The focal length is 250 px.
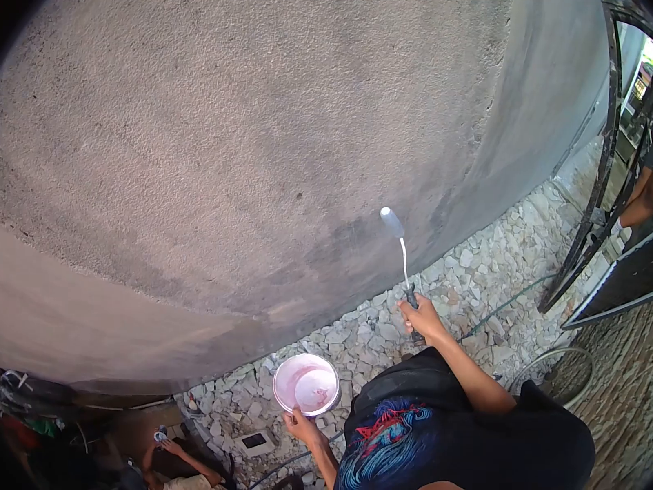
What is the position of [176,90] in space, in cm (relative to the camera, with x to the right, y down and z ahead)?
(-17.5, -17.5, 20.9)

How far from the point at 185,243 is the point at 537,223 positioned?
2230 mm

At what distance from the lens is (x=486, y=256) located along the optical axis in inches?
58.58

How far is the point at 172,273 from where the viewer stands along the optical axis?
1.508 ft

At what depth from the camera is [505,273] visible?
4.707 ft

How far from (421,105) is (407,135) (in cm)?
7.3

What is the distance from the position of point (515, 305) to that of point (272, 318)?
1535 millimetres

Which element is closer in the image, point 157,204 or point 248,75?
point 248,75

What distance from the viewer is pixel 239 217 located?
17.42 inches

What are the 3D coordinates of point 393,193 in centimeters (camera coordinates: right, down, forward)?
(17.3, -13.3, 62.7)

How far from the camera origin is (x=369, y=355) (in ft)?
4.564

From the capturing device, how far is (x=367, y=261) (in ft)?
3.142

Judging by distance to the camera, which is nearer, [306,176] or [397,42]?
[397,42]

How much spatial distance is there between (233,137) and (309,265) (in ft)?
1.570

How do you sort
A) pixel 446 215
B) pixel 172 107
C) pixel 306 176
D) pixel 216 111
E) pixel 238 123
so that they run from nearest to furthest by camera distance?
pixel 172 107 < pixel 216 111 < pixel 238 123 < pixel 306 176 < pixel 446 215

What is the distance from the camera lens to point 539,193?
154.8 centimetres

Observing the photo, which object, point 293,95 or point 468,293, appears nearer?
point 293,95

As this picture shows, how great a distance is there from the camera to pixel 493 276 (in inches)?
56.85

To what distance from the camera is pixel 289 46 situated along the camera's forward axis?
0.754 ft

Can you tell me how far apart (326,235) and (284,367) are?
0.368 meters

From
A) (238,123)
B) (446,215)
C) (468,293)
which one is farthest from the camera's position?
(468,293)

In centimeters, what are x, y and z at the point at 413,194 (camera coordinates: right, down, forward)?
(24.3, -14.5, 67.3)

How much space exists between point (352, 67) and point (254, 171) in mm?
216
